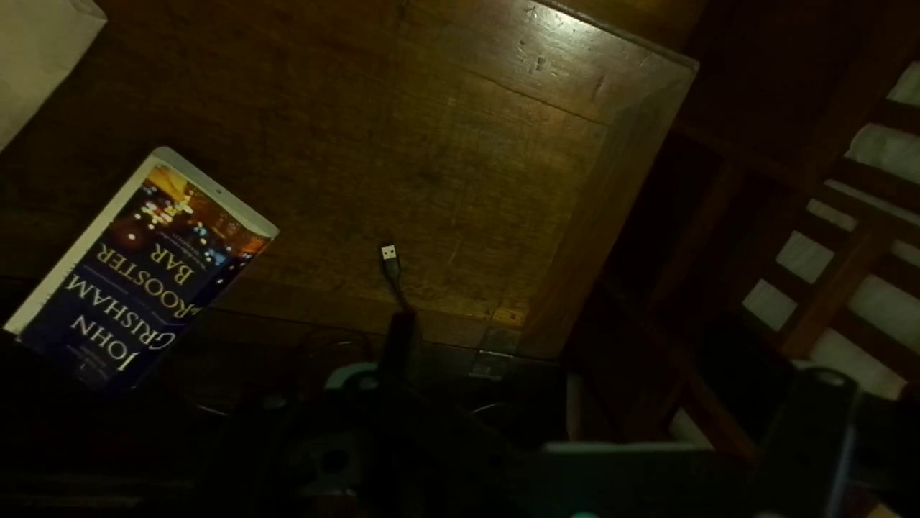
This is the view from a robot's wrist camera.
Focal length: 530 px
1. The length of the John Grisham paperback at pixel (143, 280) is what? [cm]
~19.8 cm
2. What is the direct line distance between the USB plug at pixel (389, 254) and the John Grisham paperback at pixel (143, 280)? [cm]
~19.8 cm
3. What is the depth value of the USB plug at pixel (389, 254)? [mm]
~488 mm
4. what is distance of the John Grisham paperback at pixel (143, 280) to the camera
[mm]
~412 mm
